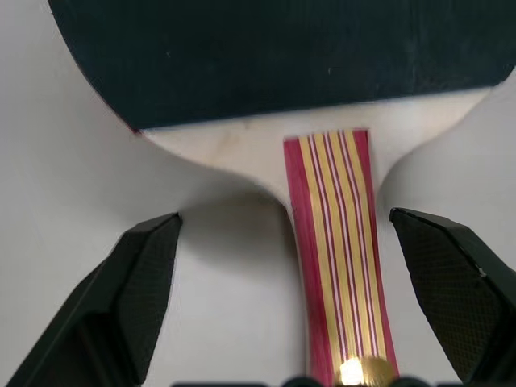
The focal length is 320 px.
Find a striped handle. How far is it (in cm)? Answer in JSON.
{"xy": [328, 169], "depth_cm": 9.5}
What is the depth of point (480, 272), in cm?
6.5
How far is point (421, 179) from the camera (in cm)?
12.0
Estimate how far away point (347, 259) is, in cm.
9.5
